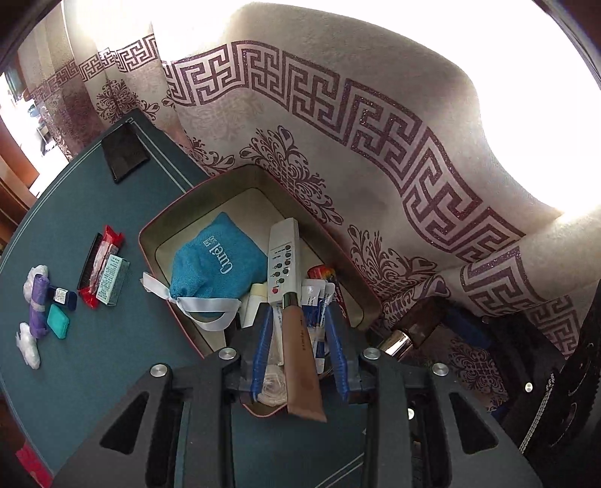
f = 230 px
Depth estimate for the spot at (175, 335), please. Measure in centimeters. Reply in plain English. The distance between the lens and the spot at (175, 335) is 24.0 centimeters.
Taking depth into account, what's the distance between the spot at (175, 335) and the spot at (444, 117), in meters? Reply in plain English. The distance separating the spot at (175, 335) and the spot at (444, 117) is roughly 0.320 meters.
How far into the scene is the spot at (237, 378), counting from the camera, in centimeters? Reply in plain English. The range from the camera to the spot at (237, 378) is 7.3 centimeters.
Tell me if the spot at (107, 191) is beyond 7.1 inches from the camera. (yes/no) yes
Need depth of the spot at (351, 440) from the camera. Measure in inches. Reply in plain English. The depth of the spot at (351, 440) is 8.3 inches.
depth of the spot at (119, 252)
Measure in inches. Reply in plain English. In camera coordinates, the spot at (119, 252) has a depth of 10.3 inches.
